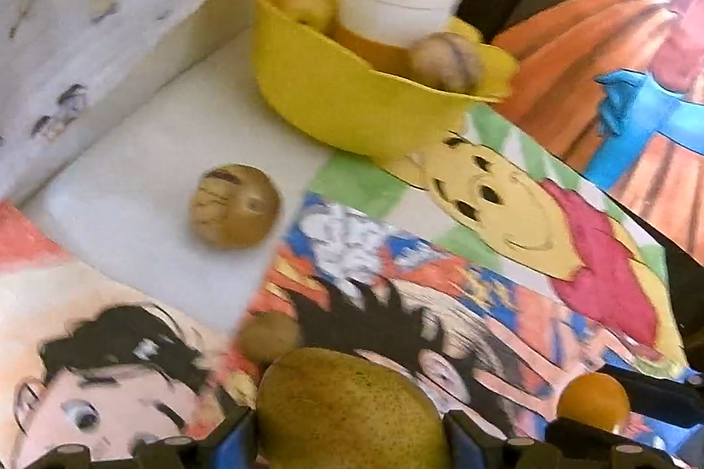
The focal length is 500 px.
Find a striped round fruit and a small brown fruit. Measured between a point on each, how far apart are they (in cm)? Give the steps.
Striped round fruit: pixel (234, 206), depth ≈ 23.9 cm
Small brown fruit: pixel (269, 338), depth ≈ 22.7 cm
Offset across the image ≈ 6.7 cm
Depth offset = 23.9 - 22.7 = 1.2 cm
Distance = √(offset across the image² + depth offset²) = √(6.7² + 1.2²) = 6.8 cm
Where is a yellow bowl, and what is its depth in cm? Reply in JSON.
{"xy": [346, 104], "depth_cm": 29.3}
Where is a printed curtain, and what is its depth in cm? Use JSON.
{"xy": [13, 4], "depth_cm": 11.0}
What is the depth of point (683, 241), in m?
0.745
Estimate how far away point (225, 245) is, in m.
0.248
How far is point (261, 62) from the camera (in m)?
0.307
